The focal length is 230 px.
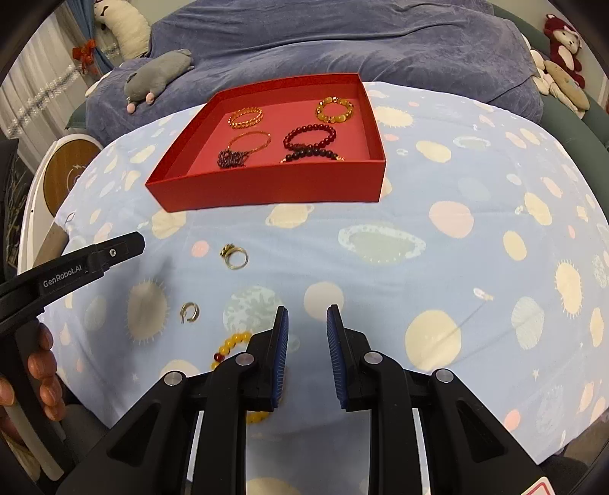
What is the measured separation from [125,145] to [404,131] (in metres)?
0.61

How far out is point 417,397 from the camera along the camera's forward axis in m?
0.06

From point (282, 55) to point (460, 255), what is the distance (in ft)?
3.14

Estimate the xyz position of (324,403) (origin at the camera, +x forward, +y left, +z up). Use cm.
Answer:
(13.7, -1.3, -9.9)

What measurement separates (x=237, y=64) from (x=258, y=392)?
1.12 m

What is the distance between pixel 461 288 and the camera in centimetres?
15.9

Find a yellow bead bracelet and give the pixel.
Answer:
(230, 345)

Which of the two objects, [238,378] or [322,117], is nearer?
[238,378]

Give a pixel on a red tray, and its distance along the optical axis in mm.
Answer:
(266,190), 207 mm

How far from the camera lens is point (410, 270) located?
0.570 feet

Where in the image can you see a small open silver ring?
[189, 311]

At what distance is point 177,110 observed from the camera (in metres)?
0.75

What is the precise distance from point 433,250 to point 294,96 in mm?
323

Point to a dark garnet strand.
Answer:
[231,158]

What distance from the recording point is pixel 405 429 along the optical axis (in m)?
0.05

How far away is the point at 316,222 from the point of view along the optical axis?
207 millimetres

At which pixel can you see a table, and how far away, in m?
(456, 244), 0.177 m

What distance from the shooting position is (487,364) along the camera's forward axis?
0.411 feet

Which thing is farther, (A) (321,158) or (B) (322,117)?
(B) (322,117)

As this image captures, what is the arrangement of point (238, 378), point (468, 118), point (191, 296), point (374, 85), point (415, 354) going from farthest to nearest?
point (374, 85) > point (468, 118) > point (191, 296) > point (415, 354) > point (238, 378)

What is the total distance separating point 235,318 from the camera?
0.18 m

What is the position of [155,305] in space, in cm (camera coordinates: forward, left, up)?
(19.0, 14.4, -4.7)
